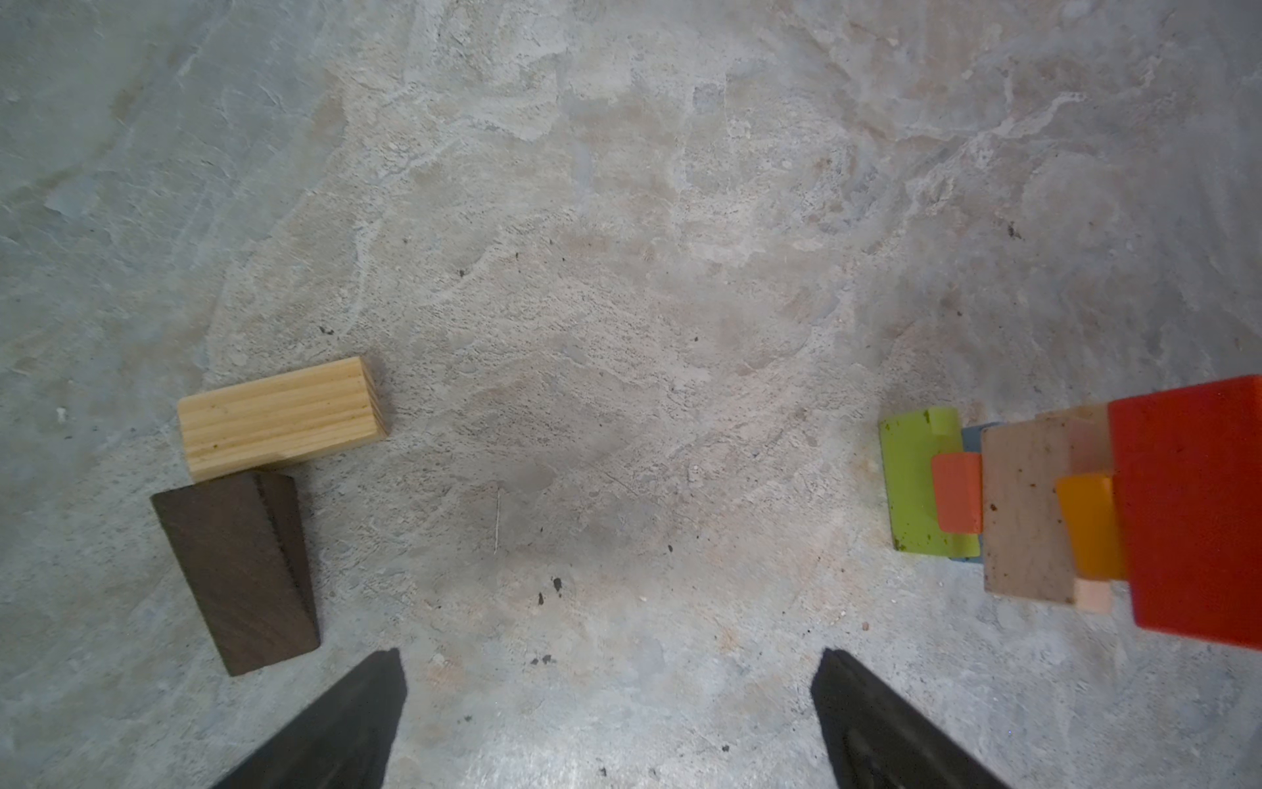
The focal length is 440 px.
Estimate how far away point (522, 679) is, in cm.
17.2
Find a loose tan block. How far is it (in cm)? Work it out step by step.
Position in the image: (280, 416)
Edge pixels: (269, 377), (289, 461)
Apparent span = sqrt((289 - 269)^2 + (461 - 377)^2) = 86 px
True span ≈ 3.0 cm
Depth = focal length * true span / apparent span = 440 * 3.0 / 86 = 15.3 cm
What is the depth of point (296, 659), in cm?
15.9
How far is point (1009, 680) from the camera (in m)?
0.212
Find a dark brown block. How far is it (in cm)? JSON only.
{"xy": [235, 567], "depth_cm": 14.7}
